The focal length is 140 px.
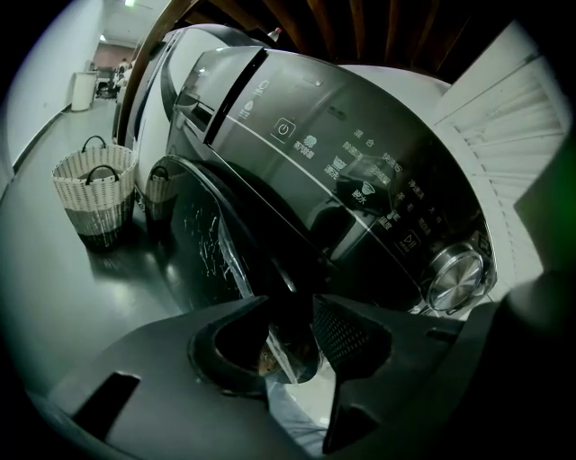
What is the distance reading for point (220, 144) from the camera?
0.128 metres

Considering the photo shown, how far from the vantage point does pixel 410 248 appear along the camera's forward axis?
8.6 cm

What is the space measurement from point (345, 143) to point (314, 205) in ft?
0.173

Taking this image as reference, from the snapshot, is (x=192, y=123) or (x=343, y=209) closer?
(x=343, y=209)

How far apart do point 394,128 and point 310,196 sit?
8.3 centimetres

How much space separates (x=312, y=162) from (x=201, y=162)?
0.144 m

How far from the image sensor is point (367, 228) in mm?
96

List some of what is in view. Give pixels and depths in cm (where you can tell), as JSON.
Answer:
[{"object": "silver knob", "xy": [454, 278]}, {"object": "control panel", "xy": [379, 189], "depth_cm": 8.5}, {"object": "door", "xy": [202, 238]}]

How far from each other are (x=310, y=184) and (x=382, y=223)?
0.062 meters

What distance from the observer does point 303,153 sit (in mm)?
98

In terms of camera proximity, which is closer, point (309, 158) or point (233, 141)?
point (309, 158)

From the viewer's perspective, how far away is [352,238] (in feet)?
0.336

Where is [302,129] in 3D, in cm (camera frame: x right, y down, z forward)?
(1.1, -7.9, 9.3)

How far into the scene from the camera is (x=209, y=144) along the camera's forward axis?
13.4 cm

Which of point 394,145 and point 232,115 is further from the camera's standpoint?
point 232,115

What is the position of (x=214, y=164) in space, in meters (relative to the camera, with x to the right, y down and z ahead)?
(-0.086, -0.076, 0.138)

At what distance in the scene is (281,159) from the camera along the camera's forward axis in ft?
0.349

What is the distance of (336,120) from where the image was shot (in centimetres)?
8.2
